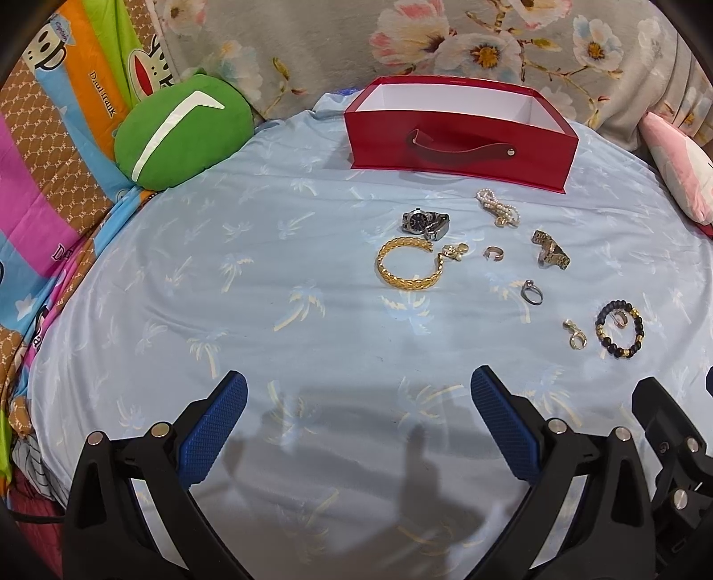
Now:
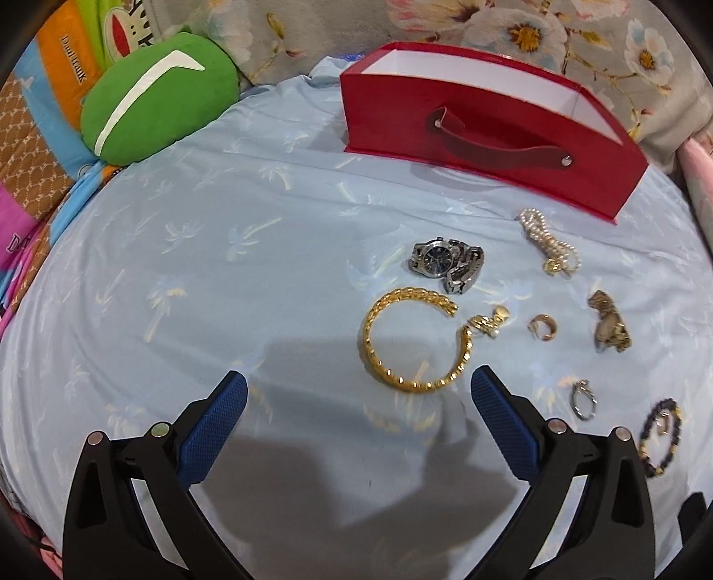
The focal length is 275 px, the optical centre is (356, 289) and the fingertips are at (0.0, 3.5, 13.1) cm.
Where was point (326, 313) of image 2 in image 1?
[353, 256]
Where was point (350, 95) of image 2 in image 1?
[352, 127]
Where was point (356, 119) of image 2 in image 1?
[357, 144]
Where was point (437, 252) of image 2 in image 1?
[418, 217]
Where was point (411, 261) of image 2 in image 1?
[402, 225]
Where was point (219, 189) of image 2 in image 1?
[259, 200]
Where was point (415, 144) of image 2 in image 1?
[400, 157]
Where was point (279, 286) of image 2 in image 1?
[320, 248]
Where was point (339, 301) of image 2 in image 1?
[360, 250]
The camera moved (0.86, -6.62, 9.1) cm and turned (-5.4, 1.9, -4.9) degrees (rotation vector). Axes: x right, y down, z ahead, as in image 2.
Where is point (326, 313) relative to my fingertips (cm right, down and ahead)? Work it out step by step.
Match in image 1: (353, 256)
Lens distortion: small
Corrected for the turn = (353, 256) rotated by (5.4, -1.9, 4.9) degrees = (348, 229)
Shift in y = 229 - 313 = -84 px
Pixels from centre = 229 - 289 = -60 px
Depth = (focal length × move down - pixels from centre × move ahead) / shift = (275 × (-6.62) - (-60) × 9.1) / (-84) = (-1820.5 - (-546)) / (-84) = -1274.5 / (-84) = 15.2 cm
Right of the camera = (x - centre x) × depth / focal length = (326 - 356) × 15.2 / 275 = -1.7 cm
Down from the camera = (y - centre y) × depth / focal length = (313 - 289) × 15.2 / 275 = 1.3 cm
Offset = (right, down, depth) - fingertips = (-1.7, 1.3, 15.2) - (0.0, 3.5, 13.1) = (-1.7, -2.2, 2.1) cm
Between the fingers? no
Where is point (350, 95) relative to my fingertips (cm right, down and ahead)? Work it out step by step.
Match in image 1: (352, 127)
Lens distortion: too large to triangulate
Estimated depth ≈ 21.4 cm
Right of the camera ≈ -0.6 cm
Down from the camera ≈ -18.4 cm
Offset = (right, down, depth) - fingertips = (-0.6, -18.4, 21.4) - (0.0, 3.5, 13.1) = (-0.6, -21.9, 8.3) cm
Between the fingers? no
